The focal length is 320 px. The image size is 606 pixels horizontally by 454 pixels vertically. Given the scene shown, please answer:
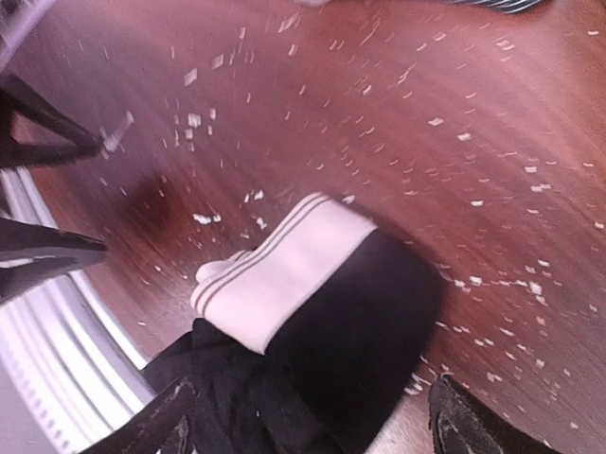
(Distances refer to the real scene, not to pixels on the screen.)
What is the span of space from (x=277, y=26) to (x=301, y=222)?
6.06 inches

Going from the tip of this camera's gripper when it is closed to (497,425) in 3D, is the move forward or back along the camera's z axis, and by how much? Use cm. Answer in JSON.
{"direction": "back", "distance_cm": 3.5}

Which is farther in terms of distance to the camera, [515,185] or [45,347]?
[45,347]

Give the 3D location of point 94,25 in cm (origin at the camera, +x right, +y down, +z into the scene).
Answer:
(-22.3, -20.9, 24.0)

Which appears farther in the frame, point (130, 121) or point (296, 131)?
point (130, 121)

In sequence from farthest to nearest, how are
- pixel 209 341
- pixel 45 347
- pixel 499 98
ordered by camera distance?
pixel 45 347
pixel 499 98
pixel 209 341

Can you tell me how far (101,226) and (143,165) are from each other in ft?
0.17

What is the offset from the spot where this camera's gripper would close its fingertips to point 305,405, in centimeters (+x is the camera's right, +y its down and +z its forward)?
(-0.3, 3.9, 5.7)

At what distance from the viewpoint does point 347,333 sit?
0.530 feet

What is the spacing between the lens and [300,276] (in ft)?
0.39

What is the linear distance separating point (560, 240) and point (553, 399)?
0.320 feet

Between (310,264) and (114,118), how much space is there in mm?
199

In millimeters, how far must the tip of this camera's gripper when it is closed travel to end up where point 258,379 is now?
61

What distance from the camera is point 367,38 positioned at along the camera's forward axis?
7.37 inches

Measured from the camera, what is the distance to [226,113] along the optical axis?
7.58 inches

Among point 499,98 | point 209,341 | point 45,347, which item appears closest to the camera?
point 209,341

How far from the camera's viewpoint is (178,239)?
0.18 metres

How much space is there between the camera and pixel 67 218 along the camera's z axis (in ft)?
0.66

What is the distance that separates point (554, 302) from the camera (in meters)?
0.14

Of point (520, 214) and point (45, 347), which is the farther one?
point (45, 347)

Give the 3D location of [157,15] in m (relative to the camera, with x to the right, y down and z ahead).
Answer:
(-0.133, -0.186, 0.223)

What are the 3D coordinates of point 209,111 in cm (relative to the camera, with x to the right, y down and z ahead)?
(-6.4, -7.4, 19.5)

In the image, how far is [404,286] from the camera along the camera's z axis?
16.1 centimetres

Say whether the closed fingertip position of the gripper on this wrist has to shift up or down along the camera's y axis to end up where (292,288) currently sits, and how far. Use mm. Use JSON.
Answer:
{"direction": "up", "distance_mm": 32}

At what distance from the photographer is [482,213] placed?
0.525ft

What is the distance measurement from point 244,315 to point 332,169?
0.10m

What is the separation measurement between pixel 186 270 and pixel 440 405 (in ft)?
0.50
